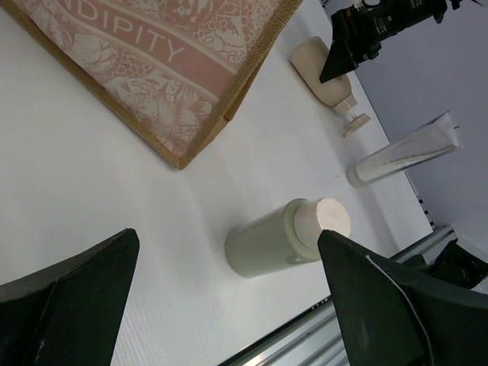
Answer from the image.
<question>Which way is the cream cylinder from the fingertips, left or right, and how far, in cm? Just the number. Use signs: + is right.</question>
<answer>4.7</answer>
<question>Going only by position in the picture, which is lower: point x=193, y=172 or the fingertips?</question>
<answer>the fingertips</answer>
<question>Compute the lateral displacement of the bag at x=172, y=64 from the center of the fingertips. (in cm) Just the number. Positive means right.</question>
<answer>-6.1</answer>
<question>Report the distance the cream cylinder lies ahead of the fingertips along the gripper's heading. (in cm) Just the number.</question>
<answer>9.2</answer>
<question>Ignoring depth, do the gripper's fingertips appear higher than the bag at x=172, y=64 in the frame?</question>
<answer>no</answer>
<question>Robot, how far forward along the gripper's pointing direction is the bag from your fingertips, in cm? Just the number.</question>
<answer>22.0</answer>
